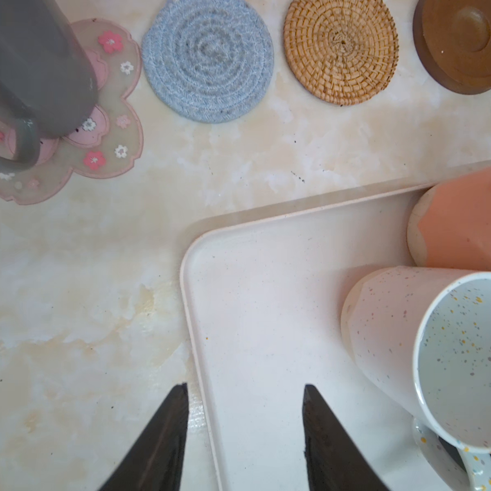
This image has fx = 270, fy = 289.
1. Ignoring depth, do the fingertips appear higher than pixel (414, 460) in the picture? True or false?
True.
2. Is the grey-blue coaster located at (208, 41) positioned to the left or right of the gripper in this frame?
left
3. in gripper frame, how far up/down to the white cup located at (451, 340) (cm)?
7.0 down
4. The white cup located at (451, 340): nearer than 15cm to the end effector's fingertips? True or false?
False.
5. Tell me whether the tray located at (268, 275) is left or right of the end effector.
right
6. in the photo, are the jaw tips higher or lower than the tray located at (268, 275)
Lower.
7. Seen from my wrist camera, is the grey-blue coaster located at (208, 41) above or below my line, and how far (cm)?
12.3 up
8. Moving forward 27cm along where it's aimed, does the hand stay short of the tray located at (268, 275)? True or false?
False.
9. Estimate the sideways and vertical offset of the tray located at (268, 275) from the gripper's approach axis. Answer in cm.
1.8 right, then 3.8 down
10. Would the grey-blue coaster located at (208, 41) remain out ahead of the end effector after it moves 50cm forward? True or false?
False.
